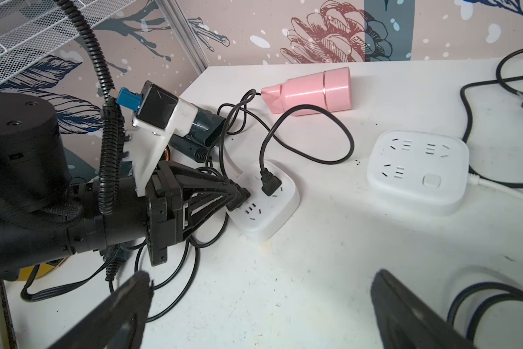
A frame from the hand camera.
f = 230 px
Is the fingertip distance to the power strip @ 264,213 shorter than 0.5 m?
Yes

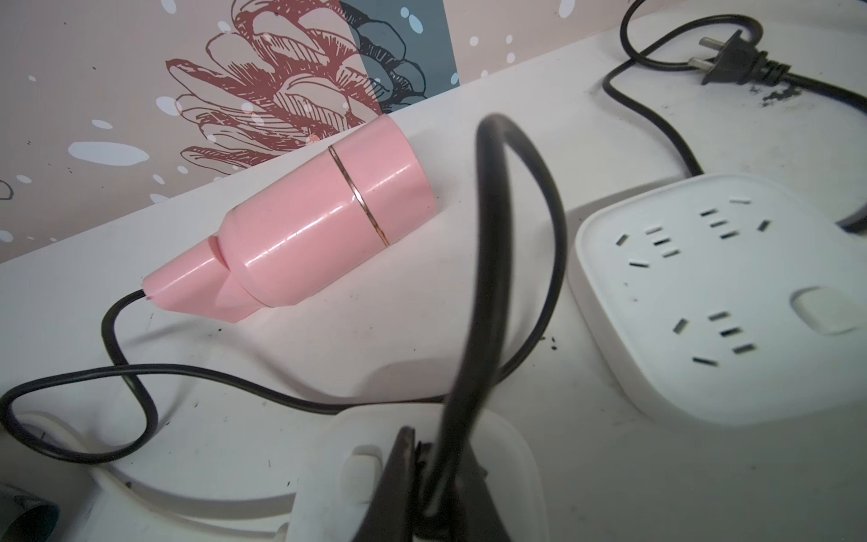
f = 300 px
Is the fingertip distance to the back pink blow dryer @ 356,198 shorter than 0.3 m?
Yes

